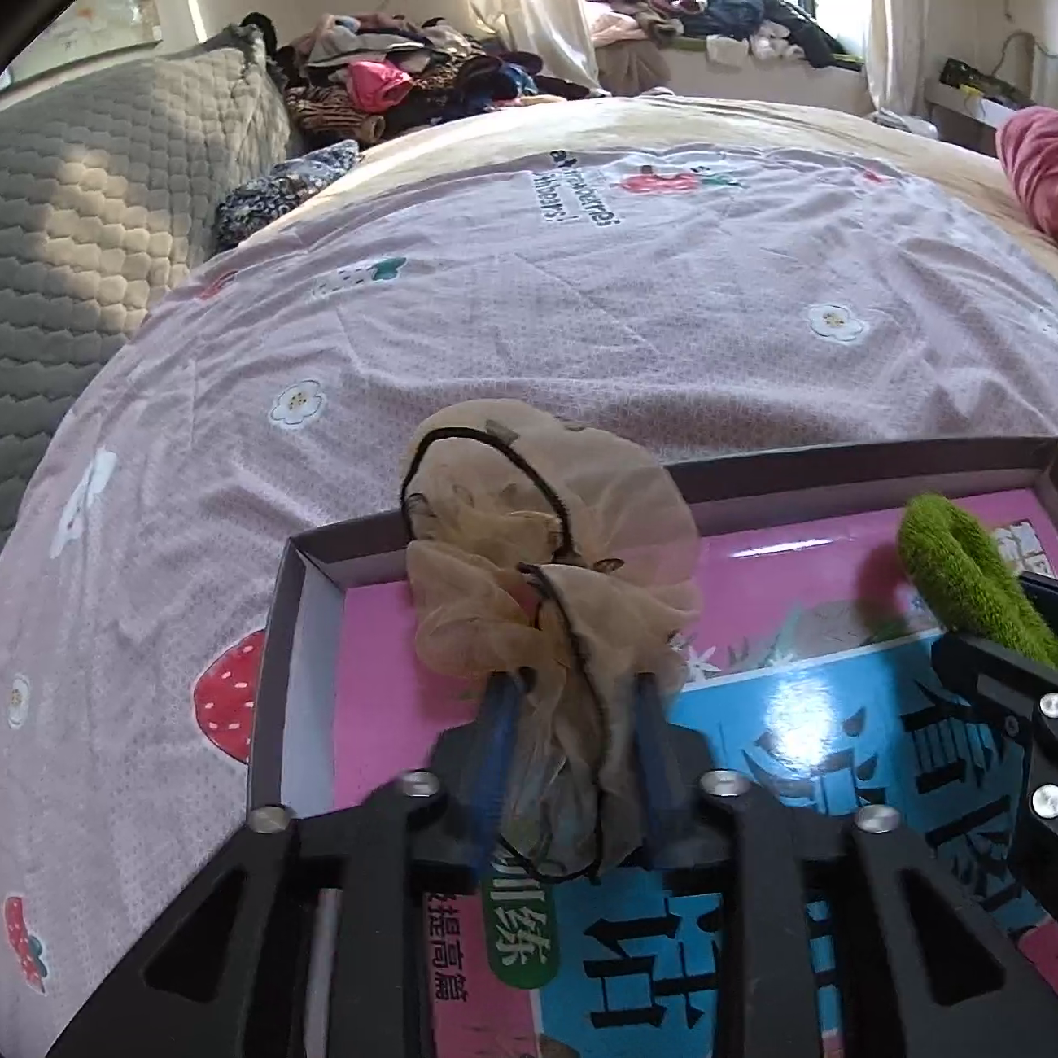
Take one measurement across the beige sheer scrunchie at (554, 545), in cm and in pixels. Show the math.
Actual size ≈ 6.5 cm
Edges: (417, 648), (687, 624)
Size in pixels = √((687 − 417)² + (648 − 624)²) = 271 px
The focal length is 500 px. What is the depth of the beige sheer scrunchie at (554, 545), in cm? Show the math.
Distance from the camera = focal length × actual size / size in pixels = 500 × 6.5 / 271 = 12.0 cm
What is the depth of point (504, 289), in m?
0.245
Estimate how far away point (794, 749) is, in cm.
12.2
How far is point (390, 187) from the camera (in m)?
0.472
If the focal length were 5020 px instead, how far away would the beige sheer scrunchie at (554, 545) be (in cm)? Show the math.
Distance from the camera = focal length × actual size / size in pixels = 5020 × 6.5 / 271 = 120.4 cm
